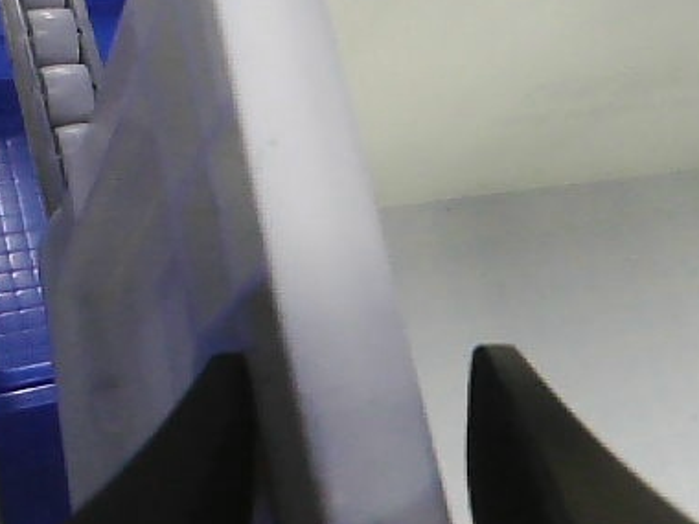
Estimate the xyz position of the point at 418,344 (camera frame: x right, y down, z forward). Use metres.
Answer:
(0.026, 0.031, 0.348)

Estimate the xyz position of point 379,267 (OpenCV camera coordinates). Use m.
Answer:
(0.003, 0.001, 0.105)

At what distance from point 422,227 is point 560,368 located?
7.9cm

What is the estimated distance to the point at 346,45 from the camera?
246 millimetres

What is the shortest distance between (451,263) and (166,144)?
0.795 ft

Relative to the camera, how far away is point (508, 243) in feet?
1.244

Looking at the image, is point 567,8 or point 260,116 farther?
point 567,8

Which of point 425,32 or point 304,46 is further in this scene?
point 425,32

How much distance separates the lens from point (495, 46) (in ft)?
0.869

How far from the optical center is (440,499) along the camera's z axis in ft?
0.328

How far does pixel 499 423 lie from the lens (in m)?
0.107

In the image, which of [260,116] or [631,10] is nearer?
[260,116]

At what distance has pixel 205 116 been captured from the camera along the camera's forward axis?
121 millimetres

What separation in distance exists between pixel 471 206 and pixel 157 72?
0.800 feet

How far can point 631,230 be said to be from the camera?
1.303 ft

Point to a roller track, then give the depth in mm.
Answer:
[41, 6], 455 mm

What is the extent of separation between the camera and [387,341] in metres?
0.106
